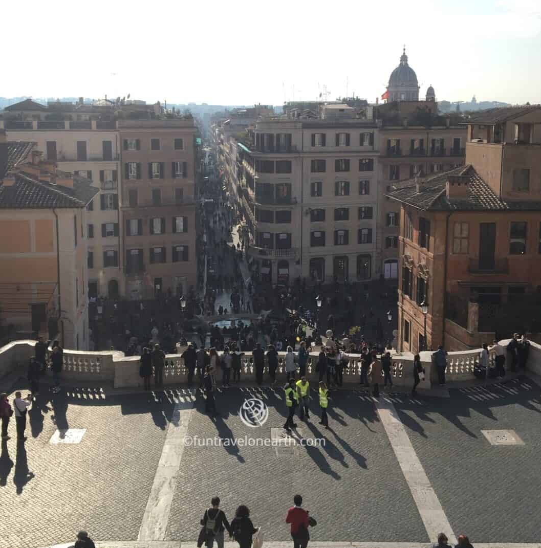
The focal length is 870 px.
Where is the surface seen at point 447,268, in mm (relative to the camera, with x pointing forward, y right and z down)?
(40317, 8208, -263)

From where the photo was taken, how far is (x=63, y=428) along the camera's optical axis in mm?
23268

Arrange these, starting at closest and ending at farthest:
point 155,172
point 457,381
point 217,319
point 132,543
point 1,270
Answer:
1. point 132,543
2. point 457,381
3. point 1,270
4. point 217,319
5. point 155,172

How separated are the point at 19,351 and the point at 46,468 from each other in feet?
25.2

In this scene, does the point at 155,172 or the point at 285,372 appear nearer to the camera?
the point at 285,372

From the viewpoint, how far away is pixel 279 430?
76.2 ft

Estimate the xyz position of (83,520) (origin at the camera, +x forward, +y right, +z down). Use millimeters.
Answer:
(18339, -3958, 5200)

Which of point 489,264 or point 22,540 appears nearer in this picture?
point 22,540

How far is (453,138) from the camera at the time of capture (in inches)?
3111

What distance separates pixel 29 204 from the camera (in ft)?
124

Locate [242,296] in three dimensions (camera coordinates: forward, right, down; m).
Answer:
(69.64, -2.26, 1.77)

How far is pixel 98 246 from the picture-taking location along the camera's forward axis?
2727 inches

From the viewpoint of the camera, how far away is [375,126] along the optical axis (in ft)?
253

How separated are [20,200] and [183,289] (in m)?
34.9

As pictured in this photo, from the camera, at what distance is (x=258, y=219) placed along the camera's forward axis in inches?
3024

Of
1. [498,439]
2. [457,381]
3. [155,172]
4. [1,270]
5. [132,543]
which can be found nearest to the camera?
[132,543]

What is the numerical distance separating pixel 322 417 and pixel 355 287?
5247 cm

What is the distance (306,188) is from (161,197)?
42.1ft

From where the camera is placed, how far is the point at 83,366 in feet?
88.1

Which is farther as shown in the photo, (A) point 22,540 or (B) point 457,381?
(B) point 457,381

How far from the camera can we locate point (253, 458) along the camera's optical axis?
21.6 metres

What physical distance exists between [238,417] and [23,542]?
313 inches

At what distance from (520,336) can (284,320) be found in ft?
91.8
